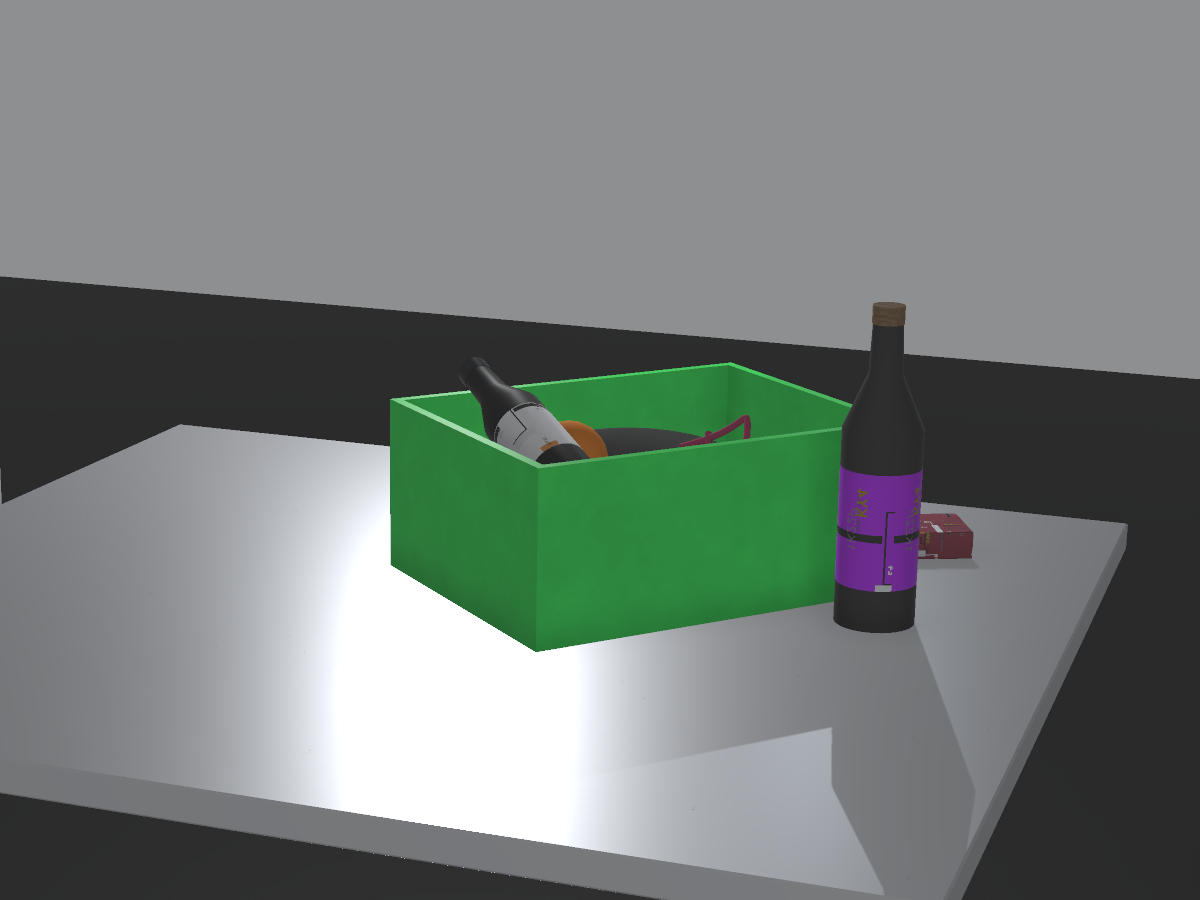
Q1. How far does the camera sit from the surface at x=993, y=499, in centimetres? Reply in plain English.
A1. Along the camera's viewing axis, the surface at x=993, y=499 is 545cm out.

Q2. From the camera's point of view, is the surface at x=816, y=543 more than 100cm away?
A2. Yes

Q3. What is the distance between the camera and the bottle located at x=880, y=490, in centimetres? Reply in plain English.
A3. Looking through the camera, the bottle located at x=880, y=490 is about 221cm away.

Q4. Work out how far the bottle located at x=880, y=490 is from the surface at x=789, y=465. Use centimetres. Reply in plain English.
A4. Straight-line distance, the bottle located at x=880, y=490 to the surface at x=789, y=465: 10cm.

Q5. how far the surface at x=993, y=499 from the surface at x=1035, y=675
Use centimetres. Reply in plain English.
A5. The straight-line distance between the surface at x=993, y=499 and the surface at x=1035, y=675 is 335cm.

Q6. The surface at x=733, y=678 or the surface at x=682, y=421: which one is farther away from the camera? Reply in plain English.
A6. Of the surface at x=733, y=678 and the surface at x=682, y=421, the camera is farther from the surface at x=682, y=421.

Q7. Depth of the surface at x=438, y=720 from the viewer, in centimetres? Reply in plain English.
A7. Looking through the camera, the surface at x=438, y=720 is about 200cm away.

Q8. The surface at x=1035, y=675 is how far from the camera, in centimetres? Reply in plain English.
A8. Seen from the camera, the surface at x=1035, y=675 lies at a depth of 214cm.

